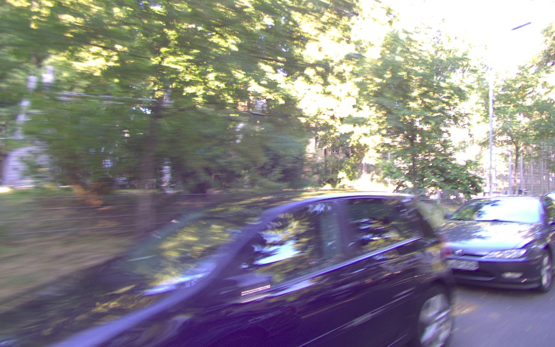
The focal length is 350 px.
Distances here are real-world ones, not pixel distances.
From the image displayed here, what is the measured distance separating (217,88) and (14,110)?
523 centimetres

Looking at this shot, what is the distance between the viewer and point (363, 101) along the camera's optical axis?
1140 centimetres

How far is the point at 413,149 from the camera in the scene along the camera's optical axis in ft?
32.7

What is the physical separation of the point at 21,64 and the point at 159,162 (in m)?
3.42

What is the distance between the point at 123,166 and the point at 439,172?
53.6 feet

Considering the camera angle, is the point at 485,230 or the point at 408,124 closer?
the point at 485,230

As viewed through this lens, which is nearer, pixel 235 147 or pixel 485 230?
pixel 485 230

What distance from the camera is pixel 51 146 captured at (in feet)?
24.9

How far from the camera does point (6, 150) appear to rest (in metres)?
8.19

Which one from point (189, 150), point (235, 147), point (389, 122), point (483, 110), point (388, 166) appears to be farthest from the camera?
point (388, 166)

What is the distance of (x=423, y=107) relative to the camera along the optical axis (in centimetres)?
976

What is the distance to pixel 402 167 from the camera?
18.0 metres

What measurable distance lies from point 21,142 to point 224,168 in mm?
4627

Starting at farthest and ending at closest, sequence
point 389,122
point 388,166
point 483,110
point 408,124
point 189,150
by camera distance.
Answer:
point 388,166, point 483,110, point 408,124, point 389,122, point 189,150

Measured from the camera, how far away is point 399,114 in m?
9.80

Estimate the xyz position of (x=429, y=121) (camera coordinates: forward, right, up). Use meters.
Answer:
(9.90, 4.33, 1.42)

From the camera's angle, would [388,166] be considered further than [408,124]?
Yes

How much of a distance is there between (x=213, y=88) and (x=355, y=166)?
96.7ft

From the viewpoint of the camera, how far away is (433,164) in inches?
665

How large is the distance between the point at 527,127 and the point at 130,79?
692 inches

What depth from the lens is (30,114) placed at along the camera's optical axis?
7765 millimetres

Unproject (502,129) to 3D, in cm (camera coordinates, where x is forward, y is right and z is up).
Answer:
(1689, 1104, 205)

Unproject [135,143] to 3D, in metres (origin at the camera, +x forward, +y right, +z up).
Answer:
(8.55, -3.36, 0.69)
